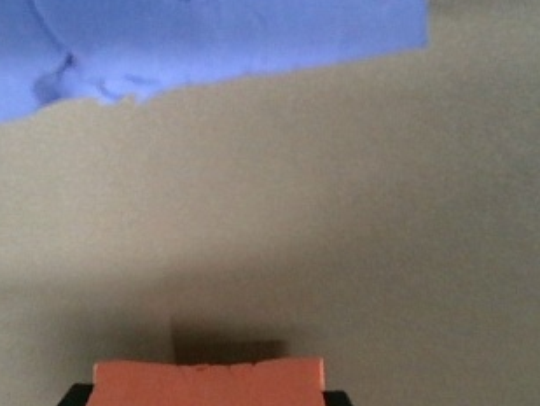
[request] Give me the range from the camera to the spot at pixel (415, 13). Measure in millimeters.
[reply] Approx. 79 mm.
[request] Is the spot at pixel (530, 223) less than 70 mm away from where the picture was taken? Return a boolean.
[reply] False
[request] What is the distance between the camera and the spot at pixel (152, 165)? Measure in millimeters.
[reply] Approx. 149 mm.
